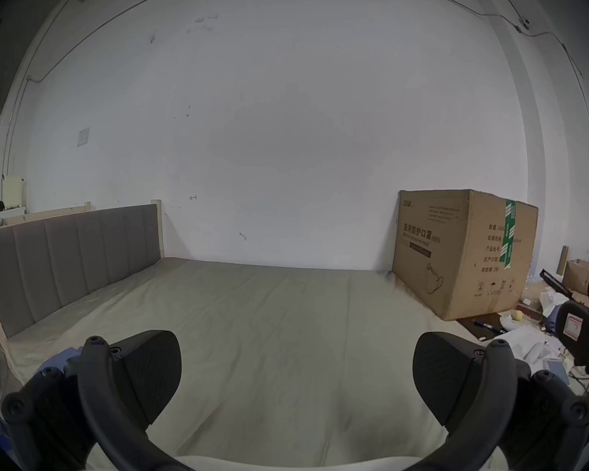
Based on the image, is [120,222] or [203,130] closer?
[120,222]

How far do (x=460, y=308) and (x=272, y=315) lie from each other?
2.362ft

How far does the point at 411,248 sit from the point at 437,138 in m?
0.781

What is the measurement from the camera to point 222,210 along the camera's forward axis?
1.207 meters

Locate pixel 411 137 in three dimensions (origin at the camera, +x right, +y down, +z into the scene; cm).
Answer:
(72.3, -60.6, 107.3)

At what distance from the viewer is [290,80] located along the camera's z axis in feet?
3.436

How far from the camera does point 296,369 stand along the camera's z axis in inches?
17.47

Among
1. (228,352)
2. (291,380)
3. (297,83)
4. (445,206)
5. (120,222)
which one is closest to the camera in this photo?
(291,380)

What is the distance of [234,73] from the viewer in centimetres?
104.5

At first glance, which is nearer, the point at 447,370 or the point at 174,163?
the point at 447,370

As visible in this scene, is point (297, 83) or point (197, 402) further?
point (297, 83)

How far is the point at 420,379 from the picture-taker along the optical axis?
0.215 feet

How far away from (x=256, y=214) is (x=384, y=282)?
2.630 feet

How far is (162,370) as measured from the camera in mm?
64

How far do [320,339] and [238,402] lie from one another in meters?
0.307

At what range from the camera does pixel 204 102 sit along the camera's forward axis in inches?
42.84

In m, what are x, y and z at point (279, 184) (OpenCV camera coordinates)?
(-0.083, -0.291, 1.167)

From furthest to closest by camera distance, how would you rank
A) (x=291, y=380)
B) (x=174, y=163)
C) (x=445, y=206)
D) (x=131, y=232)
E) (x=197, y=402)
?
(x=174, y=163)
(x=131, y=232)
(x=445, y=206)
(x=291, y=380)
(x=197, y=402)

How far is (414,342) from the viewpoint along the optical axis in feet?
1.700

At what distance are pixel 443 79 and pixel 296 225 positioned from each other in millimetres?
1525

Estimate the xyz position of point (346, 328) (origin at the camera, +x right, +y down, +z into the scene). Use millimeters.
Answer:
(167, 303, 621)

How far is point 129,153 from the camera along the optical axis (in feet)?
3.780

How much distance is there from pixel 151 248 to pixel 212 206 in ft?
1.582
